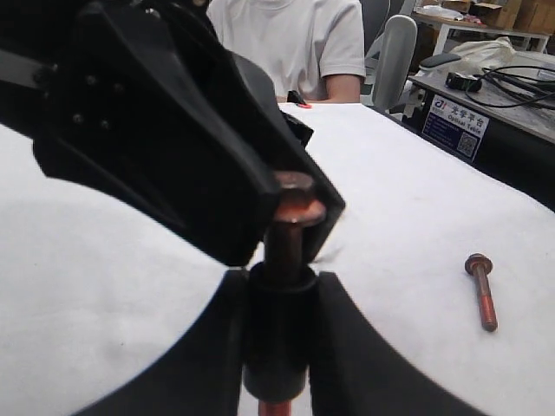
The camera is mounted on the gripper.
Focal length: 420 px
By my estimate, the surface at 527,112 is 62.4 cm from the camera.
The estimated depth of the black sleeve at 278,354 from the camera is 9.9 cm.
Looking through the camera, the surface at 158,101 is about 9.8 cm away.
Between the surface at 413,140 and the surface at 303,282, the one that lies farther from the camera is the surface at 413,140.
Relative to the camera, the surface at 318,161 sits at a depth of 50.7 cm.
The scene depth at the surface at 84,152 is 11.0 cm.
Relative to the camera, the surface at 440,41 sits at a depth of 340.8 cm.
